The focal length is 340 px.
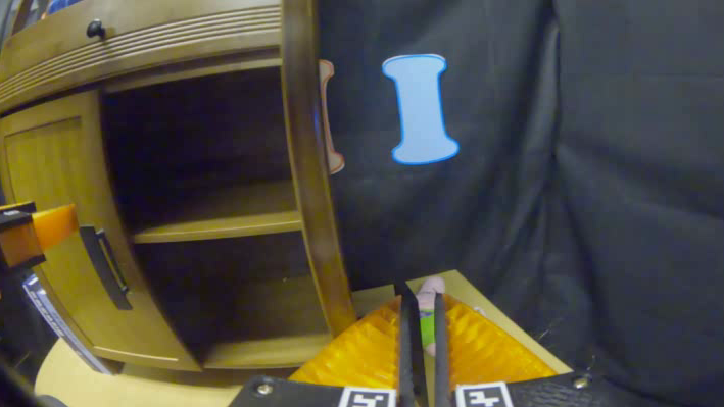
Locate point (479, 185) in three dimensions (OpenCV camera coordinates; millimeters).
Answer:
(325, -54, 863)

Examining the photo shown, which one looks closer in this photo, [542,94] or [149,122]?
[149,122]

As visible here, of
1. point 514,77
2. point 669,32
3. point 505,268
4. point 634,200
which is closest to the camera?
point 669,32

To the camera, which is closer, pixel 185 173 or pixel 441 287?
pixel 185 173

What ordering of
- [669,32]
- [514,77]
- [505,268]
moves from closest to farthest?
[669,32], [514,77], [505,268]

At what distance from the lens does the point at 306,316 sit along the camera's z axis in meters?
0.62

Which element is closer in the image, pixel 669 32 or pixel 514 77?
pixel 669 32

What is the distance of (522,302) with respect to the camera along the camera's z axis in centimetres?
104.9

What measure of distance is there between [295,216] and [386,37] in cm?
59.3

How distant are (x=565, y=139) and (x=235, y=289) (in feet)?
3.35

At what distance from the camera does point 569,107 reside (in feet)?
2.54

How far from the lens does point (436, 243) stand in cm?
91.0

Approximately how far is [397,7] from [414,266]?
2.676ft

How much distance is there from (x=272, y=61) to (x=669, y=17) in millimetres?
831

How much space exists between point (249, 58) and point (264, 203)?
0.24 m

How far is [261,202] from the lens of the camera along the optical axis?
1.580 ft

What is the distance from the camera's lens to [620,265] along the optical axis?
27.12 inches

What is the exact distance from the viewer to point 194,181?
64.3cm

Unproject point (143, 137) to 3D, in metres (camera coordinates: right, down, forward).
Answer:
(-0.489, -0.141, 0.588)

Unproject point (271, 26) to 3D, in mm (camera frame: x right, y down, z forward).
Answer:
(-108, -212, 296)

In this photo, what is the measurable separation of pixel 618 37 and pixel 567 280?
90.4cm

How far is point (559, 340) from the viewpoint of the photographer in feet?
3.25

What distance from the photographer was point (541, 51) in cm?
75.8
